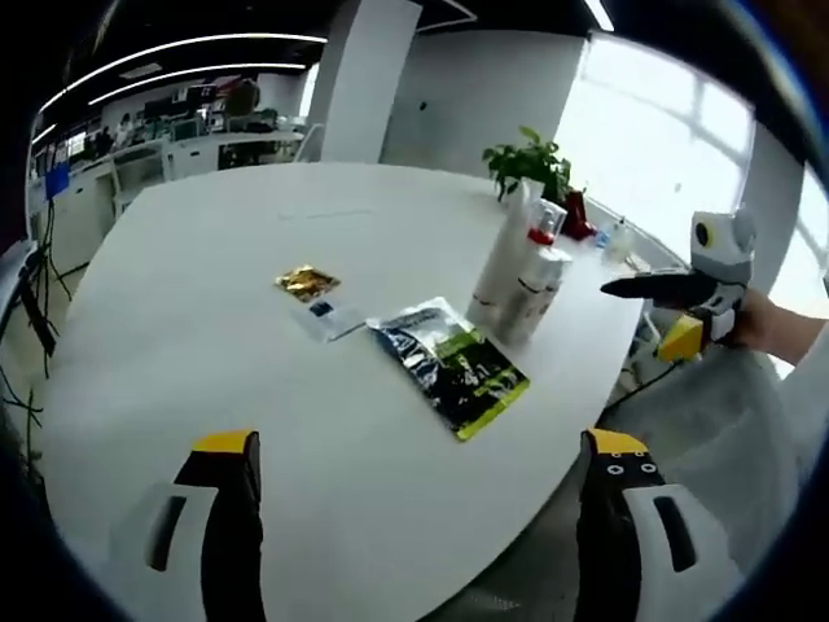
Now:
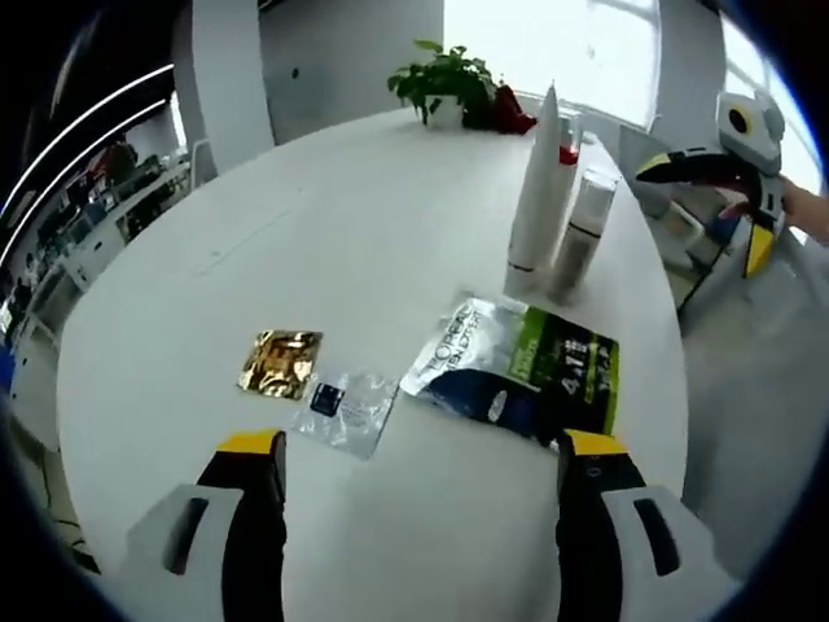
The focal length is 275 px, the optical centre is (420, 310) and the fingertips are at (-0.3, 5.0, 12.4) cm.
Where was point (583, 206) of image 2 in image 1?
[530, 269]
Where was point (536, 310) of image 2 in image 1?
[478, 332]
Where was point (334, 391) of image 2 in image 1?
[329, 307]
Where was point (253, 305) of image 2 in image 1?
[308, 250]
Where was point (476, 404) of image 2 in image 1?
[401, 351]
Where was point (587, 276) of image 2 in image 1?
[534, 334]
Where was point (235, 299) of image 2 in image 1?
[298, 242]
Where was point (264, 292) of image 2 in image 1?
[319, 247]
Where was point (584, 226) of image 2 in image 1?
[526, 281]
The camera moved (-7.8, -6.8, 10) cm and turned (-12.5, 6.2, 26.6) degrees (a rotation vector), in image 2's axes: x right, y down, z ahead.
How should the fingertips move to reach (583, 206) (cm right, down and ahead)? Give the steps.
In image 1: (530, 269)
Lens distortion: too large to triangulate
Estimated depth ≈ 16.8 cm
Right of the camera ≈ 12.1 cm
Down from the camera ≈ -7.8 cm
Offset = (right, down, depth) − fingertips = (12.1, -7.8, 16.8) − (-0.3, 5.0, 12.4) = (12.4, -12.8, 4.4) cm
Between the fingers? no
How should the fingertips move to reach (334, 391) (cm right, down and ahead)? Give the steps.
In image 1: (329, 307)
Lens distortion: small
With the camera's turn undone = (329, 307) rotated by (12.5, -6.2, -26.6) degrees = (289, 298)
Shift in y = 298 − 391 = -93 px
Pixels from centre = 298 − 310 = -12 px
Depth = (focal length × move down − pixels from centre × move ahead) ÷ shift = (275 × (-6.8) − (-12) × 10) ÷ (-93) = (-1870 − (-120)) ÷ (-93) = -1750 ÷ (-93) = 18.8 cm
Right of the camera ≈ -6.3 cm
Down from the camera ≈ 5.9 cm
Offset = (right, down, depth) − fingertips = (-6.3, 5.9, 18.8) − (-0.3, 5.0, 12.4) = (-6.0, 0.9, 6.4) cm
Between the fingers? no
